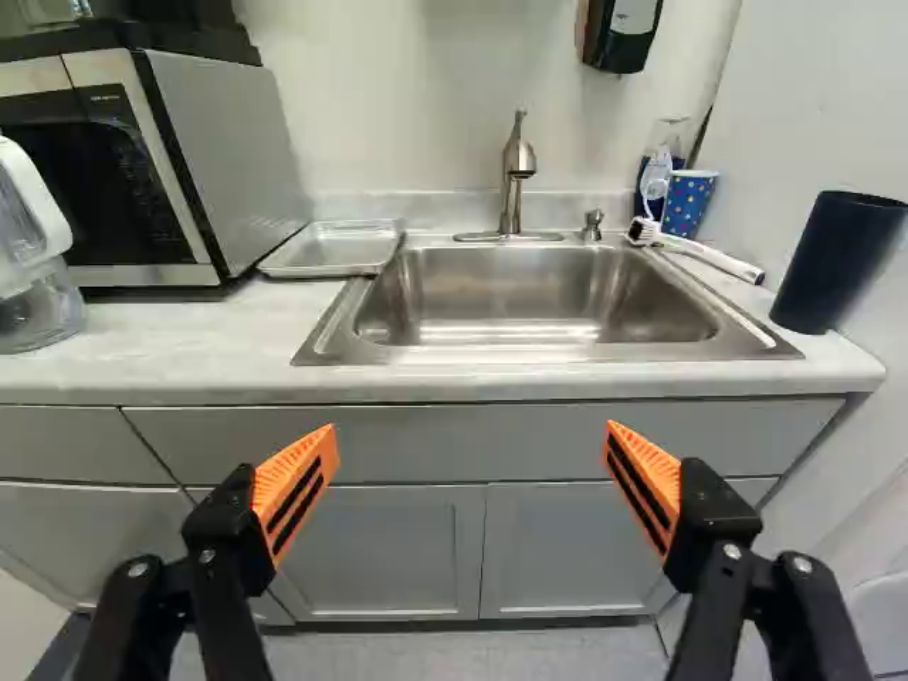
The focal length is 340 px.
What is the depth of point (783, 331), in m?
0.456
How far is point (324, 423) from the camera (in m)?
0.417
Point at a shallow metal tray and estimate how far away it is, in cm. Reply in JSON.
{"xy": [345, 247], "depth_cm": 78.7}
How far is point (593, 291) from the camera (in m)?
0.807
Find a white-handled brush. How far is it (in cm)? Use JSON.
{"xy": [644, 233], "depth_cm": 72.1}
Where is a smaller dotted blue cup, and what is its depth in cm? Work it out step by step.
Pixel: (691, 187)
Edge pixels: (667, 197), (707, 205)
Apparent span = sqrt((707 - 667)^2 + (205 - 197)^2) = 41 px
Physical span: about 8.2 cm
Distance = focal length * physical span / apparent span = 340 * 8.2 / 41 = 68.0 cm
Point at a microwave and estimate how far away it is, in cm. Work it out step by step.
Pixel: (162, 149)
Edge pixels: (153, 49), (156, 285)
Apparent span = sqrt((156 - 153)^2 + (285 - 49)^2) = 236 px
Physical span: about 30.7 cm
Distance = focal length * physical span / apparent span = 340 * 30.7 / 236 = 44.2 cm
